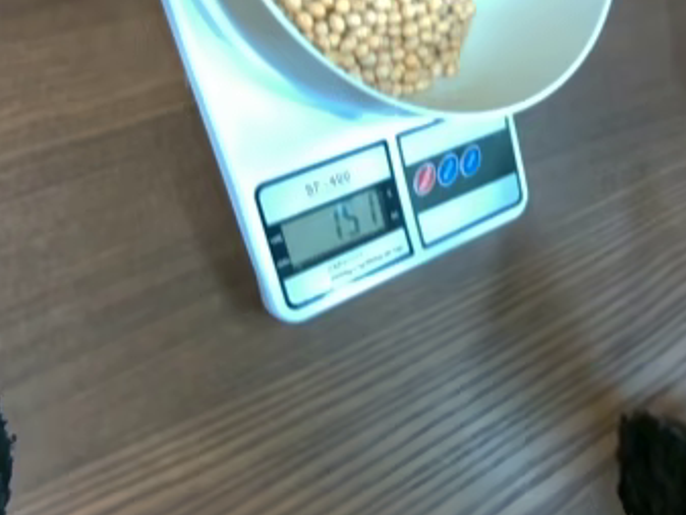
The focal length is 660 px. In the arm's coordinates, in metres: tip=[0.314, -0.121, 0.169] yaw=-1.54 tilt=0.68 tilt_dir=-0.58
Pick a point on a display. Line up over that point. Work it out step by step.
Display: pixel (345, 220)
Going straight down, the gripper lands at: (131, 330)
Error right in the picture ~ 0.086 m
Error up in the picture ~ 0.046 m
Picture right, in the arm's axes = (cos(yaw), sin(yaw)) = (cos(-1.54), sin(-1.54)) = (0.031, -1.000)
Picture up, in the arm's axes = (-sin(yaw), cos(yaw)) = (1.000, 0.031)
Move = error right * picture right + error up * picture up = 0.086 * (0.031, -1.000) + 0.046 * (1.000, 0.031) = (0.049, -0.085) m
Goal = tip + move = (0.314, -0.121) + (0.049, -0.085) = (0.363, -0.206) m
Distance to move = sqrt(0.049**2 + (-0.085)**2) = 0.098 m
Lined up to begin with (within 0.02 m)? 0.098 >= 0.02, so no
